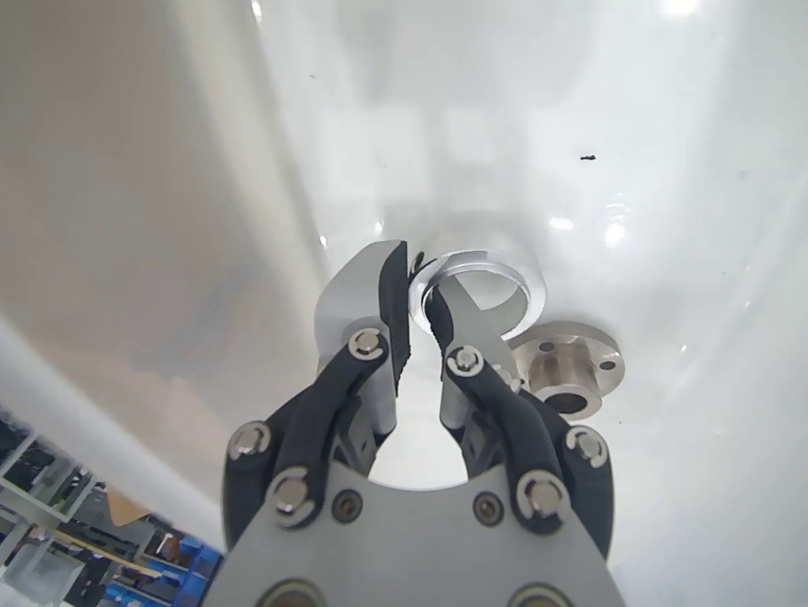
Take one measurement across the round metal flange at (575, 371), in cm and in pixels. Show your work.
True size ~ 4.4 cm
Opposite edges: (548, 323), (597, 409)
Apparent size = sqrt((597 - 548)**2 + (409 - 323)**2) = 99 px
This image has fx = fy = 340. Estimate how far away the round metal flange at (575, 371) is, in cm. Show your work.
Distance from the camera = focal length * true size / apparent size = 340 * 4.4 / 99 = 15.1 cm
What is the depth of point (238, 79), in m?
0.106
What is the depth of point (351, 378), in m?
0.080
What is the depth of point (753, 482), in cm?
21.1
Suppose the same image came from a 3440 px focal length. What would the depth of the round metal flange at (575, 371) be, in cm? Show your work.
Distance from the camera = focal length * true size / apparent size = 3440 * 4.4 / 99 = 152.9 cm
